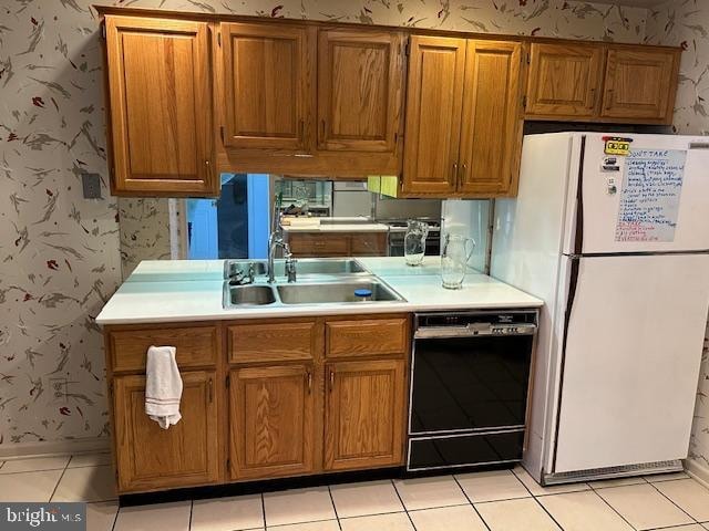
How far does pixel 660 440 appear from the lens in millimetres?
2732

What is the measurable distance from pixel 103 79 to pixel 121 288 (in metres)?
0.95

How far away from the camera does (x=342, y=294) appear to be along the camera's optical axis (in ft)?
9.65

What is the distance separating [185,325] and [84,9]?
1.52 meters

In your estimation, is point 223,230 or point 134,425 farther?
point 223,230

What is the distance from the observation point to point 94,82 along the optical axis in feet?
8.48

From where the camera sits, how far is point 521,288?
2.82 m

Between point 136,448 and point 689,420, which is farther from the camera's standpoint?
point 689,420

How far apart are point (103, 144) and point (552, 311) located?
88.8 inches

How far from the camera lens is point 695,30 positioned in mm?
2738

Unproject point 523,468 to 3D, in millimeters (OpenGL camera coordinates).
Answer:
(859, -1034, -2814)

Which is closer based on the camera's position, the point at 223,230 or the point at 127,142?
the point at 127,142

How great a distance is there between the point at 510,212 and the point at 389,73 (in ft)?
3.18

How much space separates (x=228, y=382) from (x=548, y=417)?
149 centimetres

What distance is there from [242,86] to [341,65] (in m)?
0.45

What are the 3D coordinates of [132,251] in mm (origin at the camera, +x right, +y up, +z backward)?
(-1118, 70, -2785)

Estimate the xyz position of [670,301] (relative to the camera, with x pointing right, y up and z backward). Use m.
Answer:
(1.48, -0.17, -2.59)

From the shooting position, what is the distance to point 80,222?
268 cm

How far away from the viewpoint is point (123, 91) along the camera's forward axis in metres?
2.30

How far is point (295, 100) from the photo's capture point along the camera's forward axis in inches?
96.0

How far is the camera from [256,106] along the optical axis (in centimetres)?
241
